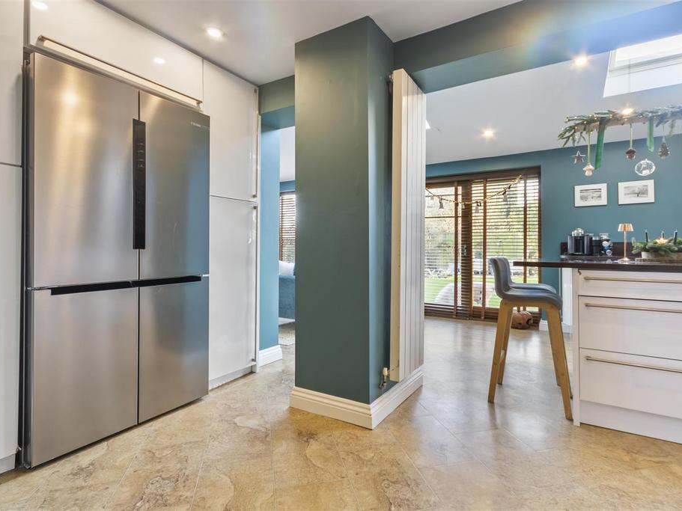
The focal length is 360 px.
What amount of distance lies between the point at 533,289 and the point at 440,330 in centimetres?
217

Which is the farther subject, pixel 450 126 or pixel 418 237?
pixel 450 126

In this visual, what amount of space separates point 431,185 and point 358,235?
12.5ft

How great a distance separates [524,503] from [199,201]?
7.39ft

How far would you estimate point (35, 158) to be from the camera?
1577 millimetres

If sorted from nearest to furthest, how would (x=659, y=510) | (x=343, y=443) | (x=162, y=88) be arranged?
1. (x=659, y=510)
2. (x=343, y=443)
3. (x=162, y=88)

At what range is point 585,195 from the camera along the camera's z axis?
4.43 m

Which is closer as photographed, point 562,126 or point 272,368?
point 272,368

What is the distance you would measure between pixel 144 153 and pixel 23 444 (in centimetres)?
149

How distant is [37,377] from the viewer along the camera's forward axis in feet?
5.23

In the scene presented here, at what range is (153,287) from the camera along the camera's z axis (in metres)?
2.03

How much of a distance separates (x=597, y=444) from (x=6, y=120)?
3162 millimetres

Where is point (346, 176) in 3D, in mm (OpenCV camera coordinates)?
(31, -460, 2074)

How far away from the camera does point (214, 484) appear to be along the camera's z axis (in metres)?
1.51

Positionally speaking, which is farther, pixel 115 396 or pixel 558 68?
pixel 558 68

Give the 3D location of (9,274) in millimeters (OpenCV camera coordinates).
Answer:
(-1451, 82, 1571)

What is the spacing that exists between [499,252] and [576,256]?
165 centimetres

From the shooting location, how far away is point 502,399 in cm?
236

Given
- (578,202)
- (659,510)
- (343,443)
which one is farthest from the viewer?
(578,202)

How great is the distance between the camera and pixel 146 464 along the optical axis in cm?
164

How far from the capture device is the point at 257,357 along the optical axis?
2.91m

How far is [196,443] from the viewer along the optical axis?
6.00 feet

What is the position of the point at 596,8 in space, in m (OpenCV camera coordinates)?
(1.22, -1.18, 1.71)
